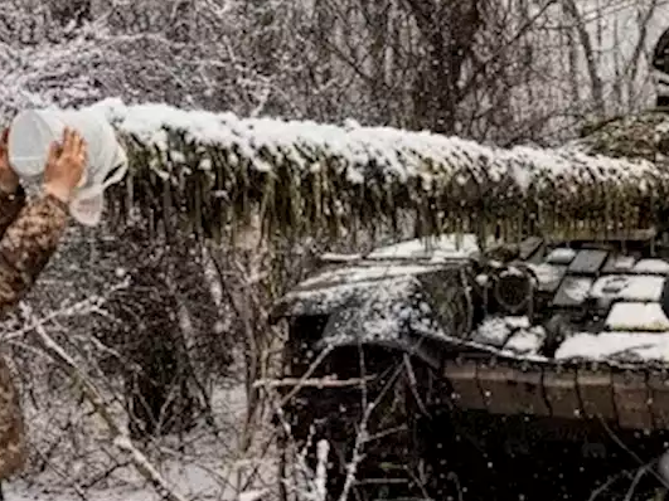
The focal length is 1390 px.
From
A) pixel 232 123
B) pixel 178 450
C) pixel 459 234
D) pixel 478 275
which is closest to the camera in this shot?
pixel 232 123

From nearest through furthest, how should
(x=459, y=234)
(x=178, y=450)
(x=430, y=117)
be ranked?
(x=459, y=234) → (x=178, y=450) → (x=430, y=117)

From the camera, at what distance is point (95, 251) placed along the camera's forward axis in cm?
815

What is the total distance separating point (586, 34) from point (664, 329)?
39.6ft

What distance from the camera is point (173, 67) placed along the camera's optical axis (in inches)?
360

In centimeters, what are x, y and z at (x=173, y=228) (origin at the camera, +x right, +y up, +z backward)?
(-48, 7, -421)

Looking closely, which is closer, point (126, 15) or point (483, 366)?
point (483, 366)

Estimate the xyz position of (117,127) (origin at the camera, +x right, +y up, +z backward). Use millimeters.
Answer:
(-588, 333, -3829)

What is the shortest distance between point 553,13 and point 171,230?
15.9 meters

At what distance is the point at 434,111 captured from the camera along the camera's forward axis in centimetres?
1093

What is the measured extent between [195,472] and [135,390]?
2.58 feet

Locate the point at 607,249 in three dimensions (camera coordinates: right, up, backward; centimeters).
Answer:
(139, 0, -700)

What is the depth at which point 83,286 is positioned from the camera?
8191 millimetres

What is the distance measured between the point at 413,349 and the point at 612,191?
116 centimetres

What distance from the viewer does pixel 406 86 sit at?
37.1 feet

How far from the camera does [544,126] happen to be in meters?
14.2

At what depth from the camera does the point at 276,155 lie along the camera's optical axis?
13.8 ft

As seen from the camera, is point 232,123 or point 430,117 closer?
point 232,123

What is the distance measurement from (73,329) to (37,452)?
1039 mm

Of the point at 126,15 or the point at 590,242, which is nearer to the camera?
the point at 590,242

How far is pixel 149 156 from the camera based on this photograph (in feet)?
12.8

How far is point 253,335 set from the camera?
6.61 meters

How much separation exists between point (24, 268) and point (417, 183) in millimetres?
1572
